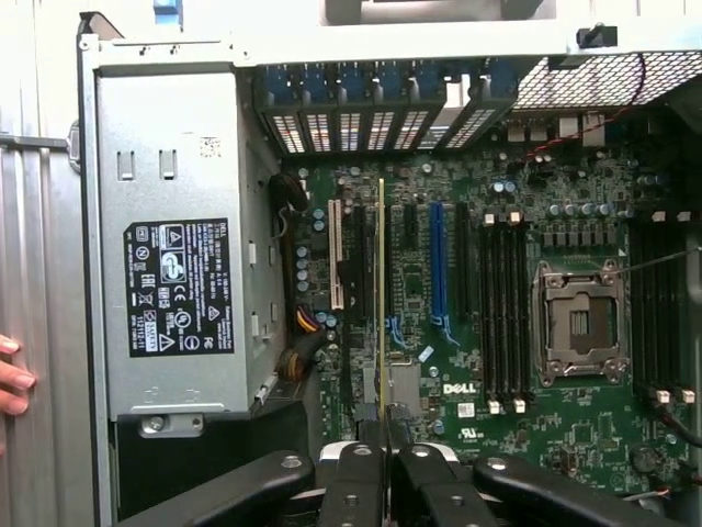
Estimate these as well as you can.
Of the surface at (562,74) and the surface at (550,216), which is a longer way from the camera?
The surface at (550,216)

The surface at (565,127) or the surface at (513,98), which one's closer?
The surface at (513,98)

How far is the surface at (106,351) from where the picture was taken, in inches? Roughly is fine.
8 inches

